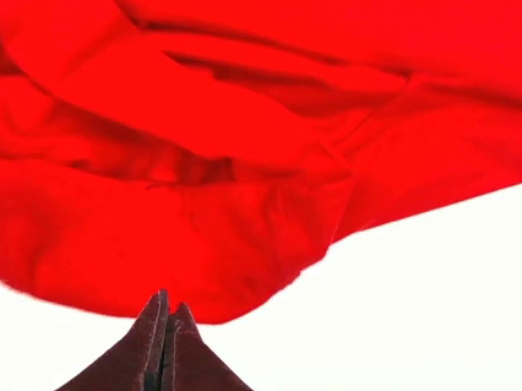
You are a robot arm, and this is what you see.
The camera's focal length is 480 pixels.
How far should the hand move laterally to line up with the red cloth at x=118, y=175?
It comes to 29 mm left.
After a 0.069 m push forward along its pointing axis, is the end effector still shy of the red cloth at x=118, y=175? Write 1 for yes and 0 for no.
1
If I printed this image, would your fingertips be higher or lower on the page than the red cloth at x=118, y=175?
The fingertips are lower in the image.
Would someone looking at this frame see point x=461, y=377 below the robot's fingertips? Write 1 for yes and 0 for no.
1.
